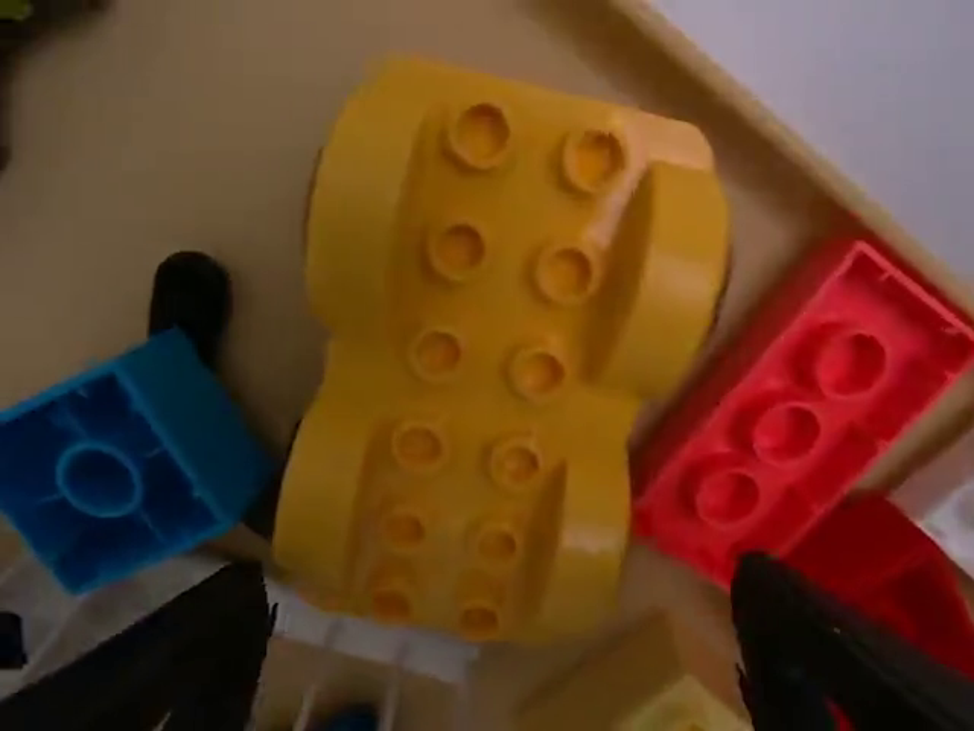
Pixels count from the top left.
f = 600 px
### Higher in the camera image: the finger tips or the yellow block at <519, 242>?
The yellow block at <519, 242>

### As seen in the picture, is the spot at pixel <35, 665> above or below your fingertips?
Below

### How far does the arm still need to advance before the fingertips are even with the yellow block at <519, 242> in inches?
0.6 in

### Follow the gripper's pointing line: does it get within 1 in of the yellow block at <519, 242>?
No

